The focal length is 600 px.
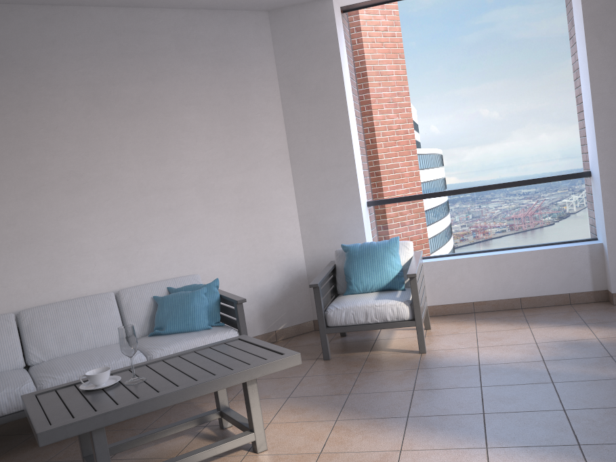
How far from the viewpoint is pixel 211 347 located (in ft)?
11.5

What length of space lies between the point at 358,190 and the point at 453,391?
224cm

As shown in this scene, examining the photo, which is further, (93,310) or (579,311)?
(579,311)

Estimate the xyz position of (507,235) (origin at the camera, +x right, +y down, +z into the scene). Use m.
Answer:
(1.79, 0.04, 5.36)

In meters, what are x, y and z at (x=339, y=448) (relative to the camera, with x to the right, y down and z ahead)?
(0.16, 1.09, 2.99)

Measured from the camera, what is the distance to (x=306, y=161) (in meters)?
5.39

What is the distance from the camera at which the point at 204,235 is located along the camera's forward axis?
5013mm

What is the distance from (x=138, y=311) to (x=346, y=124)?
2351 millimetres

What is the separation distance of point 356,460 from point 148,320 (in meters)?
2.19

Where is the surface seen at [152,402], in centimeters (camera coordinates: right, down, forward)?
(-70, 77, 270)

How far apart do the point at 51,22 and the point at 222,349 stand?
280cm

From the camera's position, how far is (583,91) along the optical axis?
504 cm

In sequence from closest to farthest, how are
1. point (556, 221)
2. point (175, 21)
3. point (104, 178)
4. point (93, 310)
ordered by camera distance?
point (93, 310) < point (104, 178) < point (175, 21) < point (556, 221)

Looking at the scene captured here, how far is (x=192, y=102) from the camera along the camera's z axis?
4.97 m

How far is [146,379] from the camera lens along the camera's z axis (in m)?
3.04

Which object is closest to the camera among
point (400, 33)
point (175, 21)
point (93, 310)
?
point (93, 310)

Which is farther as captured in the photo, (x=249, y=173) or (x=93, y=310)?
(x=249, y=173)

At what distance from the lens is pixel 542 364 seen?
3748 mm

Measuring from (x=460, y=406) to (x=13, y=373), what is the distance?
278 cm

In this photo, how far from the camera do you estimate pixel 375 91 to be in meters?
7.88

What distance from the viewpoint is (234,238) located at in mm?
5145

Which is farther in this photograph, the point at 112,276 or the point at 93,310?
the point at 112,276

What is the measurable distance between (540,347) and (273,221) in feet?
8.00
